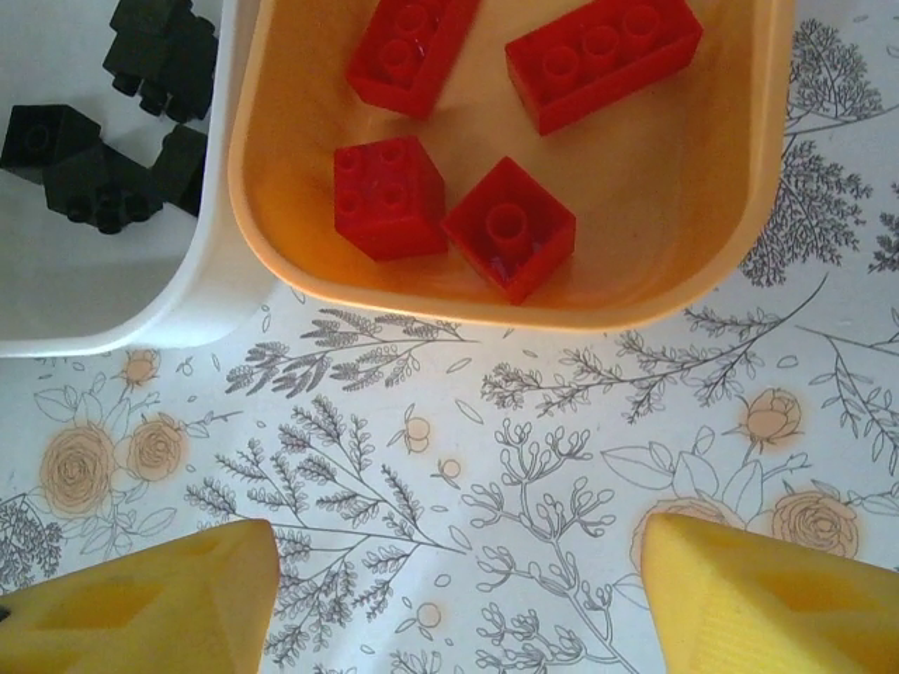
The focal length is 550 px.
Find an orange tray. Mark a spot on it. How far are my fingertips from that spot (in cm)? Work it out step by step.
Where the fingertips would meet: at (460, 545), depth ≈ 9.3 cm
Orange tray: at (666, 176), depth ≈ 20.9 cm
Forward = object depth - fingertip depth = 20.9 - 9.3 = 11.6 cm
Right of the fingertips ≈ 8.0 cm
Down from the fingertips ≈ -9.7 cm
Straight-line distance = √(forward² + right² + down²) = √(11.6² + 8.0² + (-9.7)²) = 17.1 cm
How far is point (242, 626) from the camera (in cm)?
8.0
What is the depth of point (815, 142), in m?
0.20
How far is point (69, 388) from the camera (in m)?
0.26
